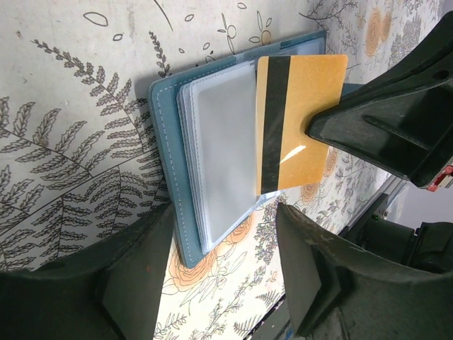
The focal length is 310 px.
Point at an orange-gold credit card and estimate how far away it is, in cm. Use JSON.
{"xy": [300, 79], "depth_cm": 17.0}
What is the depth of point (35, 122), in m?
0.098
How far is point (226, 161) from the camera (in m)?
0.162
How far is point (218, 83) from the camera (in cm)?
14.2
